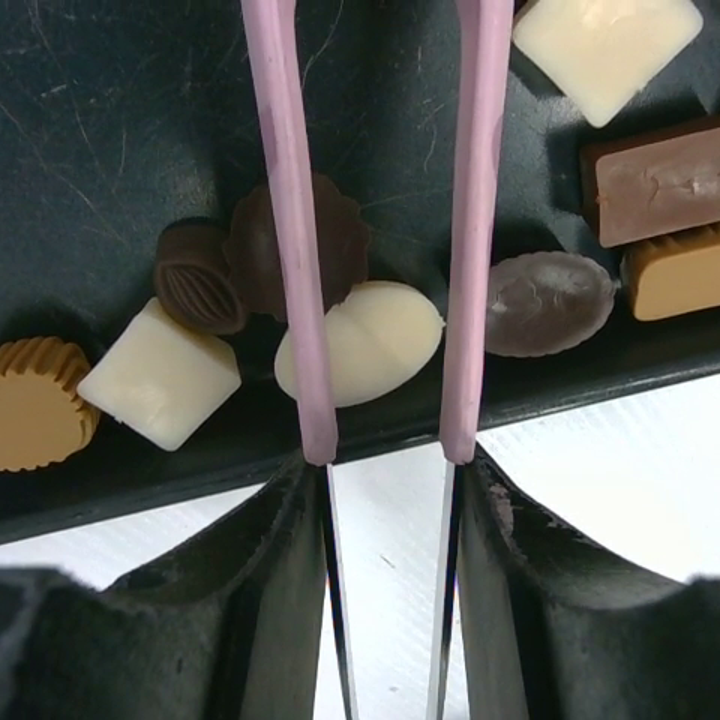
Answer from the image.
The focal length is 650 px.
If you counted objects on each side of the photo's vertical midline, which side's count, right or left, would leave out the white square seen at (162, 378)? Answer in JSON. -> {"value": "right"}
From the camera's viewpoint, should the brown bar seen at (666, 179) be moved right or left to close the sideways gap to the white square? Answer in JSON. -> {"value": "left"}
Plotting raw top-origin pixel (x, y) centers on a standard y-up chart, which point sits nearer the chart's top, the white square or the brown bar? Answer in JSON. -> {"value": "the white square"}
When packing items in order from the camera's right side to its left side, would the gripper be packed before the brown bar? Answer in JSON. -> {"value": "no"}
